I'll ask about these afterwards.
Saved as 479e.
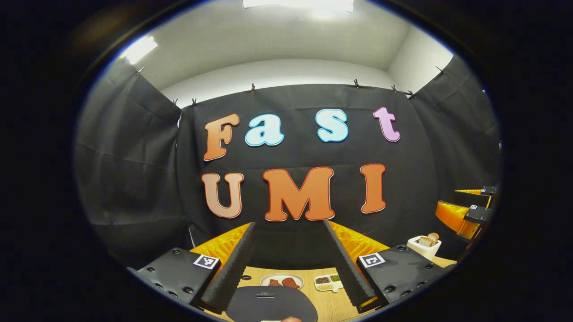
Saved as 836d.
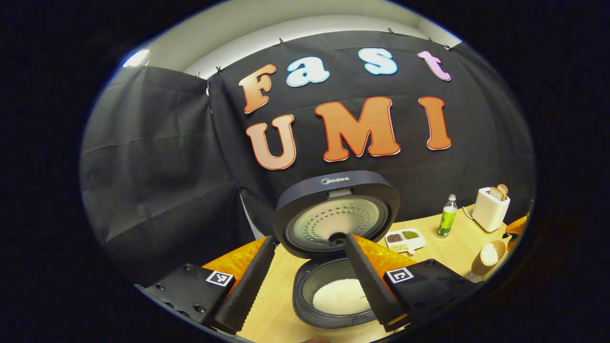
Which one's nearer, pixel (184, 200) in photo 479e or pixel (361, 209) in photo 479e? pixel (361, 209) in photo 479e
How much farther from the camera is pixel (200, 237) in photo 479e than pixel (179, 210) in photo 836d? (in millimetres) 267 mm
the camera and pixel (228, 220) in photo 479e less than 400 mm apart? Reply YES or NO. NO
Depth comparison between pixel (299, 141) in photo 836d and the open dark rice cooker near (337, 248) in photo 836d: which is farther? pixel (299, 141) in photo 836d
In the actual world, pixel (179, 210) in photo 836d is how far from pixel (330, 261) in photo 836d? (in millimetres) around 682 mm
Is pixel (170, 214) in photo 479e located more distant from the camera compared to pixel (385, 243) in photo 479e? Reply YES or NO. YES
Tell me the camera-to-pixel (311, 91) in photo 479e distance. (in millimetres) around 807 mm
